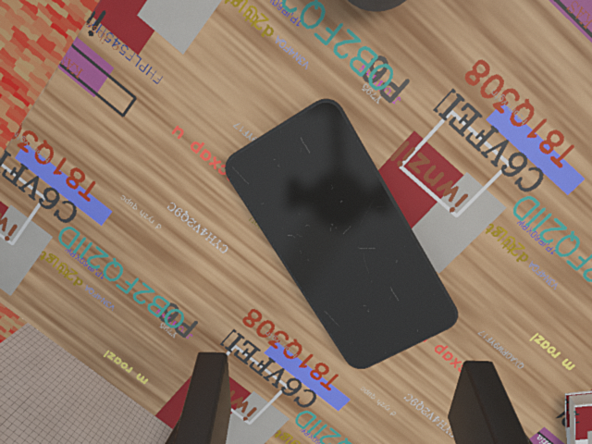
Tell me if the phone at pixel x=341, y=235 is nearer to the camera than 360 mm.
Yep.
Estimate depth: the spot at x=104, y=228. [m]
0.282 m.
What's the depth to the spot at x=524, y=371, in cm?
28.6 cm.
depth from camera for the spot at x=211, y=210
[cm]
27.4 cm.
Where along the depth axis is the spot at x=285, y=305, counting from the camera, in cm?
28.6 cm.
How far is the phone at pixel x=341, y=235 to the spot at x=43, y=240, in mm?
183 mm.
